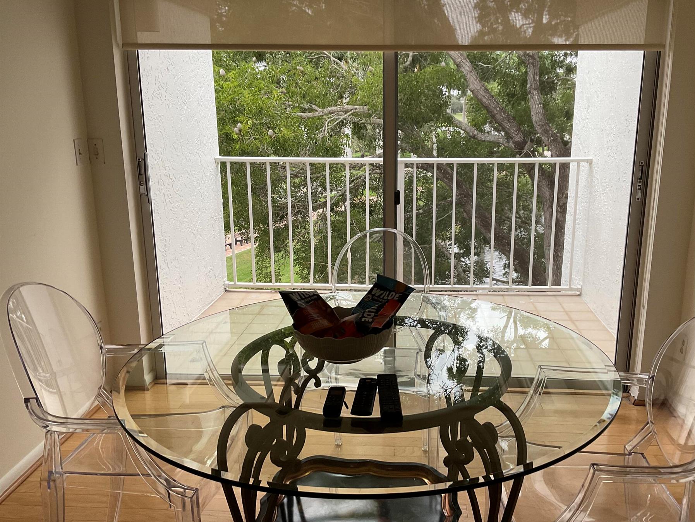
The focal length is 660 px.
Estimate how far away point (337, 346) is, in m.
1.802
